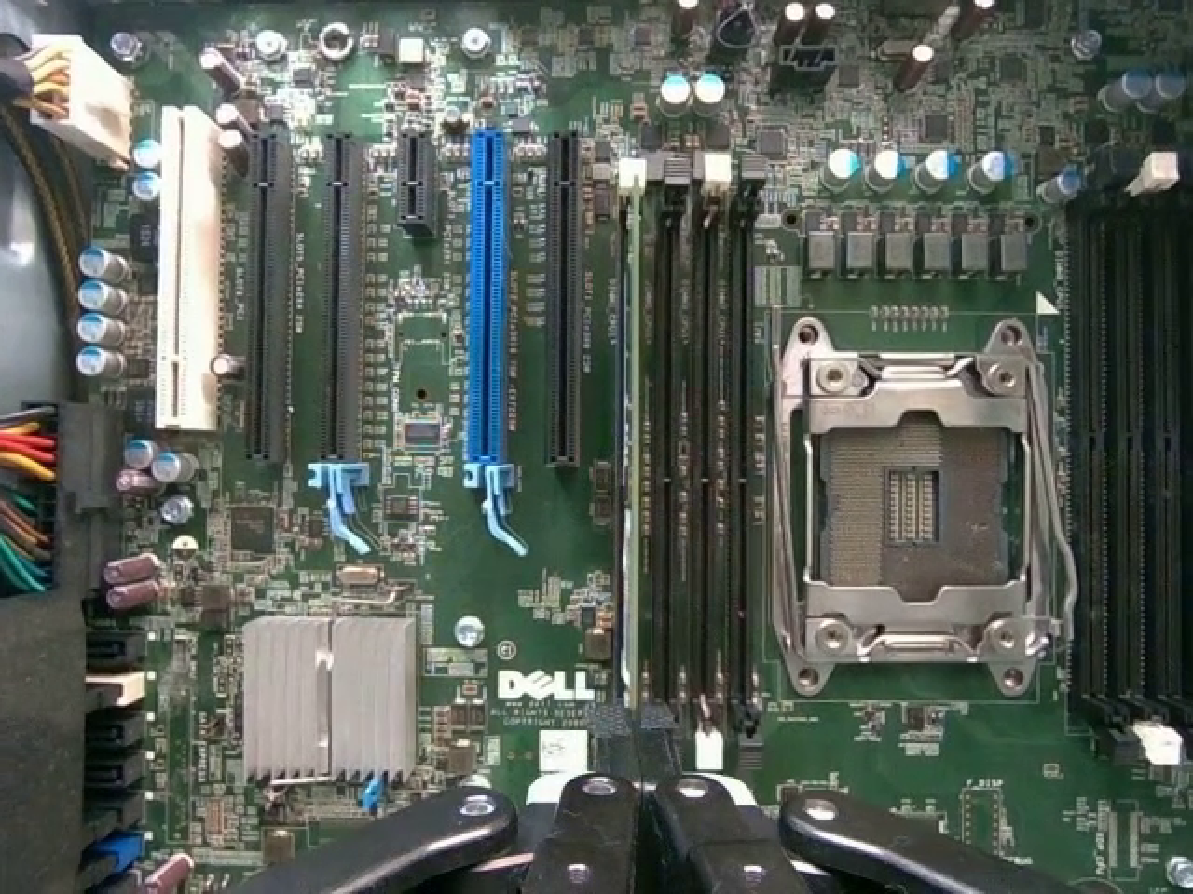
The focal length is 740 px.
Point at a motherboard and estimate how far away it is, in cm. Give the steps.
Location: (694, 364)
Opposite edges: (123, 447), (1179, 447)
Apparent size = 1179 − 123 = 1056 px
Real size ≈ 29.0 cm
Depth = focal length × real size ÷ apparent size = 740 × 29.0 ÷ 1056 = 20.3 cm
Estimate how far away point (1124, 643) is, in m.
0.20
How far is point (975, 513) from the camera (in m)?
0.20
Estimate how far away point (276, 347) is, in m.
0.20
